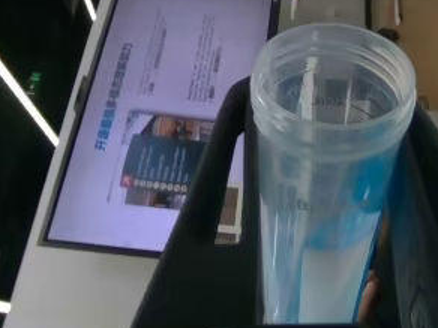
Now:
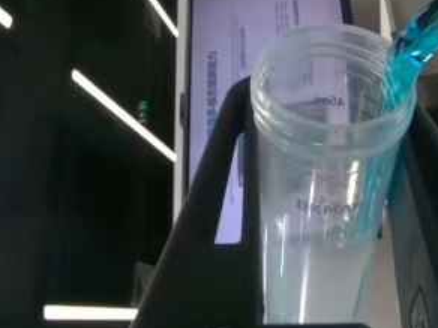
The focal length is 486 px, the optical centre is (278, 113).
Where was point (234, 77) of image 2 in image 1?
[145, 74]
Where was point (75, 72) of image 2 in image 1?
out of view
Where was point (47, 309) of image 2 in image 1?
out of view
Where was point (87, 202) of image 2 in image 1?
out of view
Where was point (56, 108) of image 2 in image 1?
out of view
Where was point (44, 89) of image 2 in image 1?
out of view
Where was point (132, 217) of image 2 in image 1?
out of view
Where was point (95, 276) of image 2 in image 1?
out of view
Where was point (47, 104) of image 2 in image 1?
out of view
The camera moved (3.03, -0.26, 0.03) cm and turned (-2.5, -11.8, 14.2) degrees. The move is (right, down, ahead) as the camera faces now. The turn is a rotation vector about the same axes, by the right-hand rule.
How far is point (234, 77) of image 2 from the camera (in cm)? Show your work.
Same point in image 1: (145, 74)
Lens distortion: small
Corrected for the turn = (145, 74) rotated by (2.5, 11.8, -14.2) degrees = (239, 75)
Shift in x = 239 - 234 = 5 px, too small to triangulate
Estimated depth ≈ 322.8 cm
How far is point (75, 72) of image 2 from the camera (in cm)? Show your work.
Same point in image 1: out of view, so can't triangulate
Estimated depth ≈ 460.2 cm
